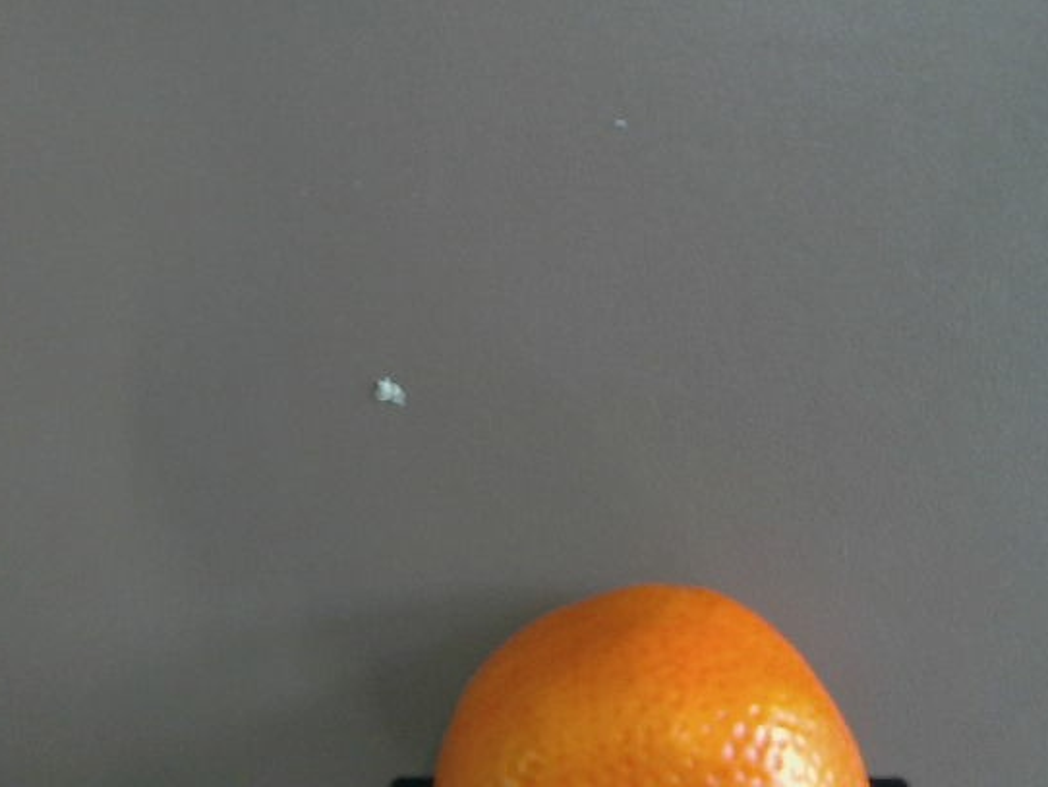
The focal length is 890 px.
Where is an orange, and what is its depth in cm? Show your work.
Position in the image: (654, 685)
Edges: (468, 686), (822, 686)
Size in the image = 822 - 468 = 354 px
Real size ≈ 5.6 cm
Distance = focal length · real size / size in the image = 890 · 5.6 / 354 = 14.1 cm
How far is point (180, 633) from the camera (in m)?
0.182
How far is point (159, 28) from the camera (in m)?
0.189
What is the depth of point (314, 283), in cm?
18.4
